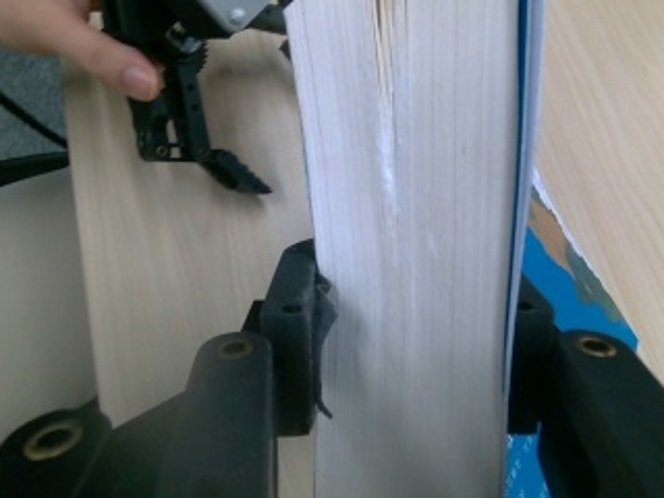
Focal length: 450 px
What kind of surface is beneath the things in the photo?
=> It is a tabletop with a light wood grain.
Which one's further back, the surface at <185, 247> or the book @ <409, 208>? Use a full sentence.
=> Between the surface at <185, 247> and the book @ <409, 208>, the greater distance from the camera belongs to the surface at <185, 247>.
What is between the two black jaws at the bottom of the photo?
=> a thick book
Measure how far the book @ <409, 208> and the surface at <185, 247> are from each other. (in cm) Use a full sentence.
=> The actual distance between the book @ <409, 208> and the surface at <185, 247> is close to 21.9 centimetres.
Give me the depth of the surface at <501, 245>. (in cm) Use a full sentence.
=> The distance from the camera to the surface at <501, 245> is 7.8 centimetres.
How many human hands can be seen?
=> one
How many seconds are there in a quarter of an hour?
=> 900 seconds
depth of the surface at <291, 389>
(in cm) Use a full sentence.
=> The distance between the lens and the surface at <291, 389> is 7.8 centimetres.
